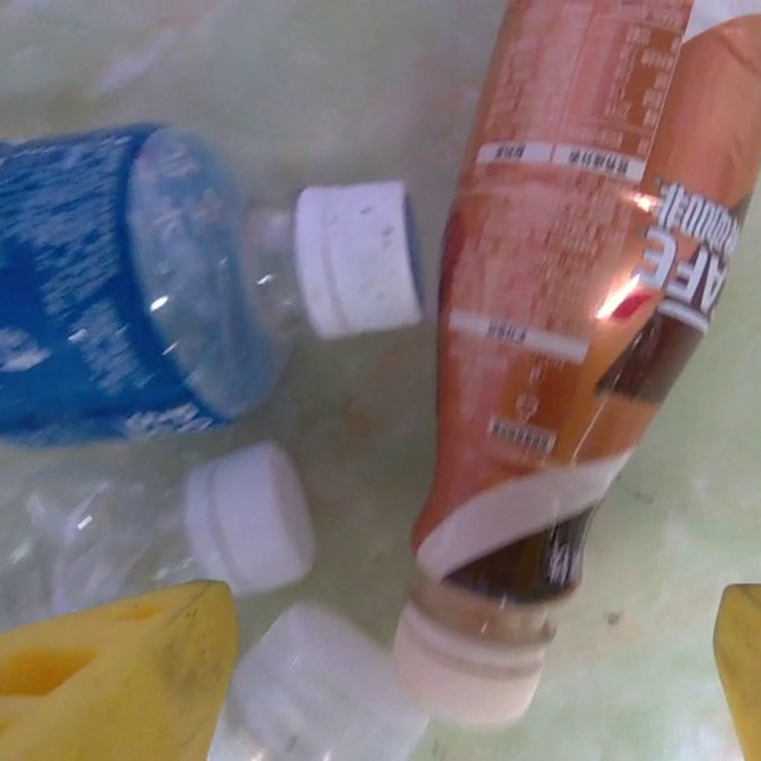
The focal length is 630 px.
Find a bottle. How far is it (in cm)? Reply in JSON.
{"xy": [138, 302], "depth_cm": 10.4}
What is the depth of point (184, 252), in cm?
11.1
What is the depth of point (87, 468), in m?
0.164
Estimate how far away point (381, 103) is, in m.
0.170
